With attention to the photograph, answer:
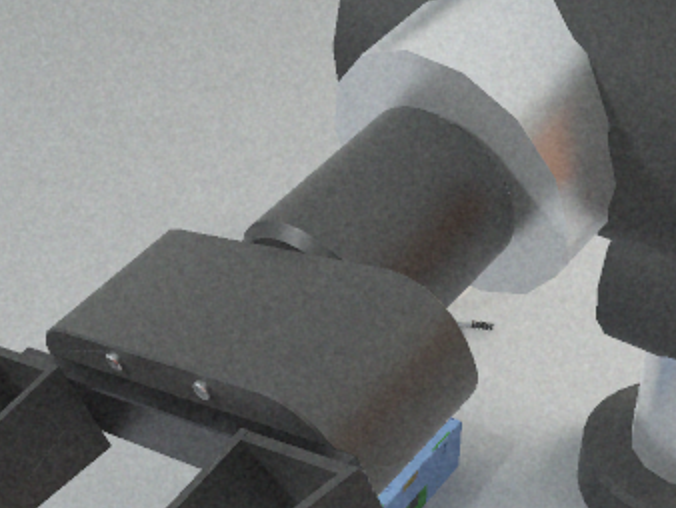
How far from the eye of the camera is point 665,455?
28.85 inches

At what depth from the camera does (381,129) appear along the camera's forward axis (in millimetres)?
345

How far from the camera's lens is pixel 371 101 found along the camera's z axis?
365 mm

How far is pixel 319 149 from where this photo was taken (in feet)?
3.710

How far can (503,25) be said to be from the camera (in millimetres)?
344

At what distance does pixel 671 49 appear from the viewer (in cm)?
33.2

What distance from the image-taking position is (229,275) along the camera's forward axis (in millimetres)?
324
